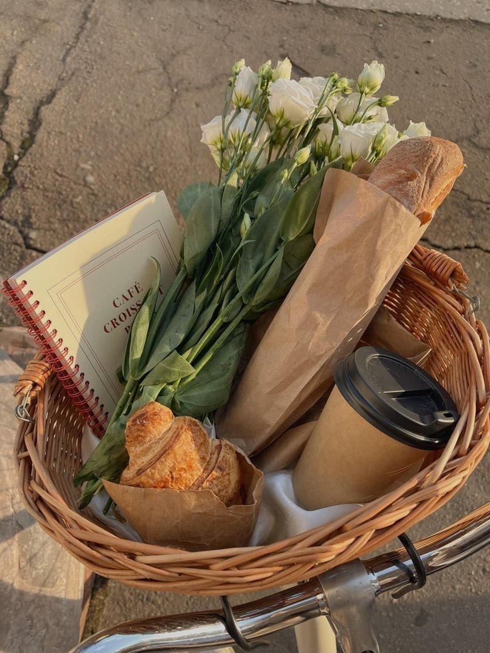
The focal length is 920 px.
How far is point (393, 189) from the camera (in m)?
0.691
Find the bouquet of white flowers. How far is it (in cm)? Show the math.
Pixel: (242, 238)
Edges: (85, 504), (371, 62)
Apparent size = sqrt((371 - 85)^2 + (504 - 62)^2) = 526 px
Actual size: about 43.5 cm
Depth = focal length * actual size / apparent size = 920 * 43.5 / 526 = 76.1 cm
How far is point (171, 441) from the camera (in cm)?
64.6
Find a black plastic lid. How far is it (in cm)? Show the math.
Pixel: (397, 397)
Edges: (341, 360), (451, 433)
Apparent size = sqrt((451 - 341)^2 + (433 - 360)^2) = 132 px
Actual size: about 9.2 cm
Depth = focal length * actual size / apparent size = 920 * 9.2 / 132 = 64.1 cm
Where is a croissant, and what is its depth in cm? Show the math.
Pixel: (179, 456)
Edges: (126, 431), (242, 484)
Apparent size = sqrt((242 - 126)^2 + (484 - 431)^2) = 128 px
Actual size: about 9.0 cm
Depth = focal length * actual size / apparent size = 920 * 9.0 / 128 = 64.7 cm
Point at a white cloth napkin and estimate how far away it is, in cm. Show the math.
Pixel: (288, 510)
Edges: (259, 512), (357, 506)
Apparent size = sqrt((357 - 259)^2 + (512 - 506)^2) = 98 px
Actual size: about 7.5 cm
Depth = focal length * actual size / apparent size = 920 * 7.5 / 98 = 70.4 cm
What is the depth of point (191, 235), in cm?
75.6
